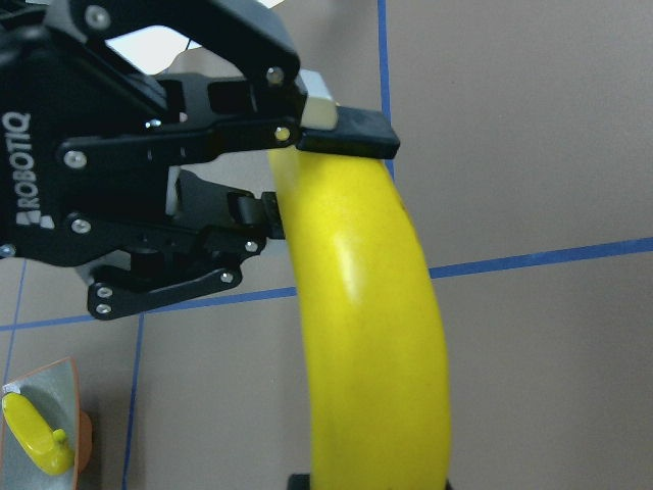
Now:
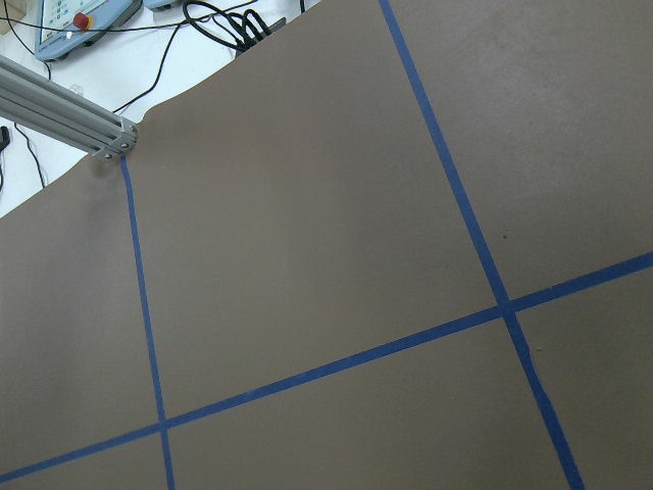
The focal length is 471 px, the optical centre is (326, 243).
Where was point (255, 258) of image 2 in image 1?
[568, 93]
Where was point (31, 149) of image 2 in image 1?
out of view
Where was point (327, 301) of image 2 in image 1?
out of view
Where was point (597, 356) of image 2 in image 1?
out of view
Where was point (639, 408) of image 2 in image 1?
out of view
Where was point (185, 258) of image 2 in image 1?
[453, 90]
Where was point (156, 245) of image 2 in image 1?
[412, 74]
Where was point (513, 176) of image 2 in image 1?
out of view
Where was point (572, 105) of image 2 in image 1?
out of view
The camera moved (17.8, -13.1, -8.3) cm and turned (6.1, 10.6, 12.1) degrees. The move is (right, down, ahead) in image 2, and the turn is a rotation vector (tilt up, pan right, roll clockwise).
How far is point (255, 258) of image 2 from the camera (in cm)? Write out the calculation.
Match in image 1: (568, 93)
Lens distortion: small
Without the rotation = (568, 93) rotated by (-6.1, -10.6, -12.1) degrees = (434, 120)
Shift in x = 434 - 255 = 179 px
Pixels from centre = 434 - 326 = 108 px
Depth = (focal length · move right - pixels from centre · move ahead) / shift = (471 · 17.8 - 108 · (-8.3)) / 179 = (8383.8 - (-896.4)) / 179 = 9280.2 / 179 = 51.8 cm
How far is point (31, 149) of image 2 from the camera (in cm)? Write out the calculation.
Match in image 1: out of view, so can't triangulate
Estimated depth ≈ 97.3 cm
